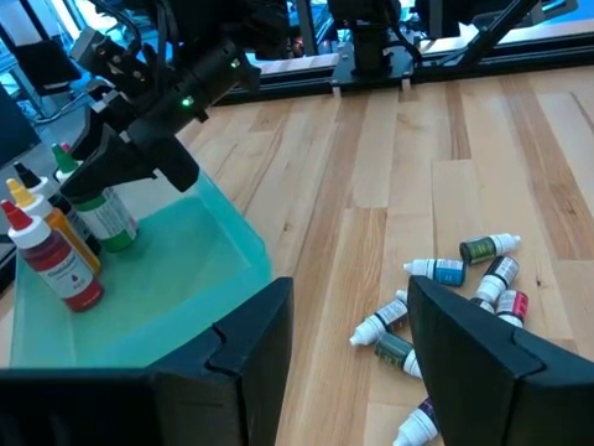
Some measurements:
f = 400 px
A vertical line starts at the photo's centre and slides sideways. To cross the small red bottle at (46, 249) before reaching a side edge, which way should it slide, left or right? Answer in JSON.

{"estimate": "left"}

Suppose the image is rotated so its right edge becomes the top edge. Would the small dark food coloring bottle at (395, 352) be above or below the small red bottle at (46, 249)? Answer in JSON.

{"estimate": "above"}

